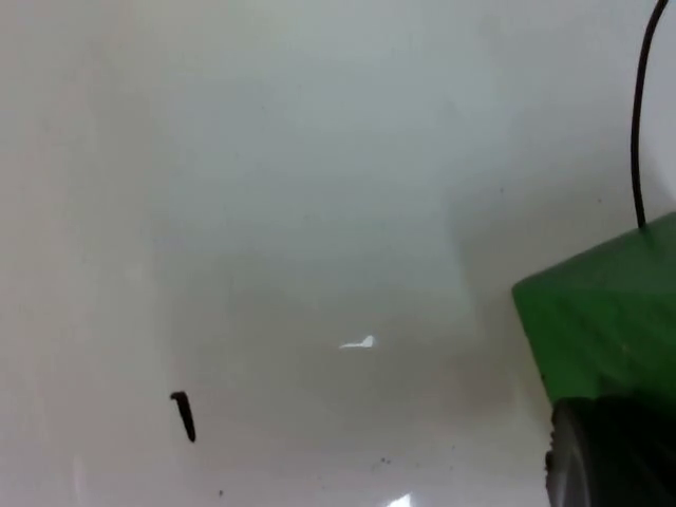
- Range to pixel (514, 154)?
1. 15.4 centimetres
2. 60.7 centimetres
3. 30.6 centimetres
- 1.
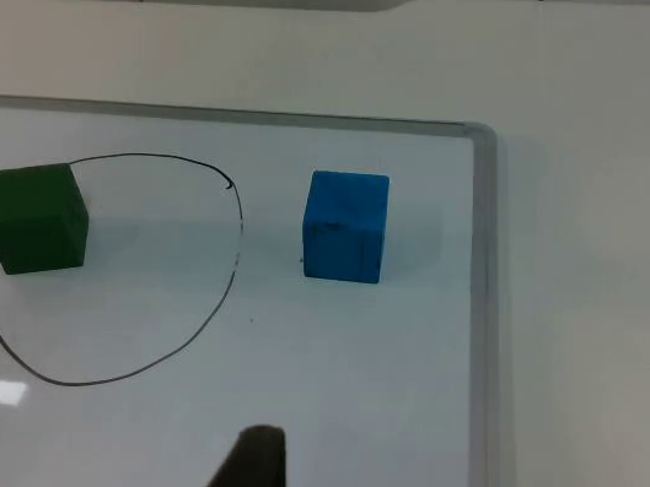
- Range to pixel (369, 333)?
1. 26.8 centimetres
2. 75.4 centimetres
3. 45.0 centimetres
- 3.
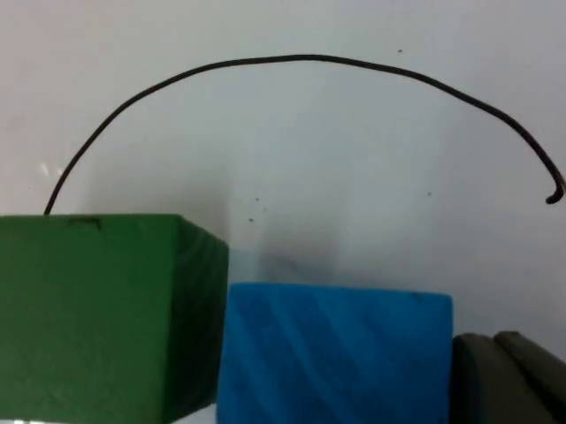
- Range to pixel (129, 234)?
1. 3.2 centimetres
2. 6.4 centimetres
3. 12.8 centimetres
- 3.
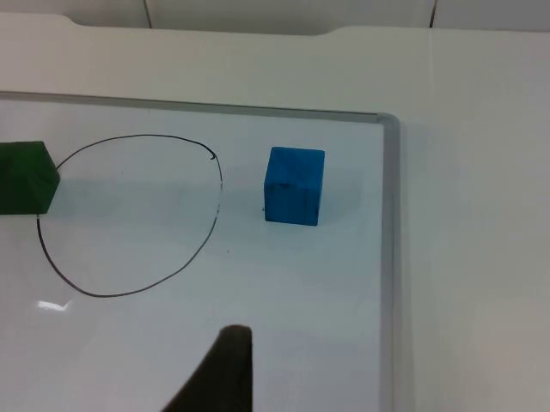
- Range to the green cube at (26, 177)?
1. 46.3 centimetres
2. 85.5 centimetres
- 1.
